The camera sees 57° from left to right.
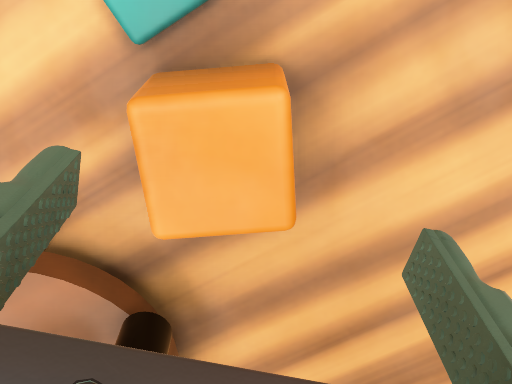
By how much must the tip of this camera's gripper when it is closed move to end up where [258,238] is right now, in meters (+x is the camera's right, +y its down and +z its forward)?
(0.003, 0.017, 0.095)

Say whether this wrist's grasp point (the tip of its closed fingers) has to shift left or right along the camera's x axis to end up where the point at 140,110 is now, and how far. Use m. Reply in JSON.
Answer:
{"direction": "left", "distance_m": 0.040}

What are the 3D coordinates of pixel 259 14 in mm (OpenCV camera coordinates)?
(1, -76, 199)

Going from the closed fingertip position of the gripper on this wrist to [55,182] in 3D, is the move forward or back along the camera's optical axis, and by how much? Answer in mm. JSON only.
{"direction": "back", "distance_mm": 29}

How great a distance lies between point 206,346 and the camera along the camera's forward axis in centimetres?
28.1

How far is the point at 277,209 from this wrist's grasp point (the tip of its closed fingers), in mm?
32

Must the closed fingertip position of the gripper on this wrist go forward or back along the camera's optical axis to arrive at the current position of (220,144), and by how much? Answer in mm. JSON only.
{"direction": "forward", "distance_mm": 19}

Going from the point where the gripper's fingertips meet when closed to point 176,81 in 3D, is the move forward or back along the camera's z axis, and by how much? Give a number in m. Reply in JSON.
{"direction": "forward", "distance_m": 0.032}

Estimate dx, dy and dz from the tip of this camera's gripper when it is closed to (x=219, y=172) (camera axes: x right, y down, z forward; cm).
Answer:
(-1.2, -1.5, 2.4)

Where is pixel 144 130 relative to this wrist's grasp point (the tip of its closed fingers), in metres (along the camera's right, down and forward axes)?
(-0.039, -0.030, 0.016)

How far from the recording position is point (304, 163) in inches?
9.01

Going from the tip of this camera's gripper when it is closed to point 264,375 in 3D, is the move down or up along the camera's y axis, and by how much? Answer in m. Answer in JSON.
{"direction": "down", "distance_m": 0.017}

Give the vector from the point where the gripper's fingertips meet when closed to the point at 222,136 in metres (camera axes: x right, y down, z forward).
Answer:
(-0.011, -0.028, 0.018)

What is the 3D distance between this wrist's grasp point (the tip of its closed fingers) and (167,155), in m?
0.04

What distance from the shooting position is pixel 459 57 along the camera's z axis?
20.7 centimetres

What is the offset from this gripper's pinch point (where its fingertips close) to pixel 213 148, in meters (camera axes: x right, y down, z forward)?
(-0.014, -0.024, 0.020)

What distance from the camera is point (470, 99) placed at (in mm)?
215

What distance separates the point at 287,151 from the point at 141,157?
0.178 feet

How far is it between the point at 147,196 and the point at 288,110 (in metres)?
0.06

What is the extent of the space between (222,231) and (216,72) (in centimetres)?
6.6
